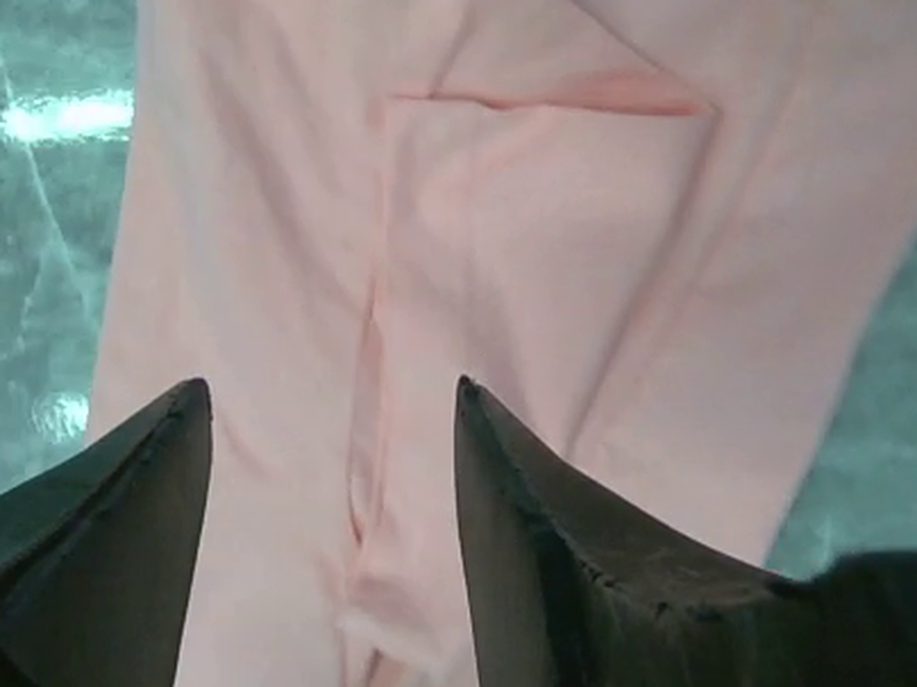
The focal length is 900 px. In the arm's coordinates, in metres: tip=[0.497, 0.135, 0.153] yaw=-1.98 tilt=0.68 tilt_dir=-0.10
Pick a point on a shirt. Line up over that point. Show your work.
Shirt: pixel (525, 207)
Going straight down, the gripper lands at: (454, 253)
Offset right in the image ~ 0.021 m
Offset up in the image ~ 0.016 m
Image right, in the arm's axes = (cos(yaw), sin(yaw)) = (cos(-1.98), sin(-1.98)) = (-0.398, -0.917)
Image up, in the arm's axes = (-sin(yaw), cos(yaw)) = (0.917, -0.398)
Move = offset right * image right + offset up * image up = 0.021 * (-0.398, -0.917) + 0.016 * (0.917, -0.398) = (0.006, -0.026) m
Target = tip + move = (0.497, 0.135) + (0.006, -0.026) = (0.503, 0.109) m
Length of the move = sqrt(0.006**2 + (-0.026)**2) = 0.027 m
Lined up before the move (within 0.02 m)? 0.027 >= 0.02, so no
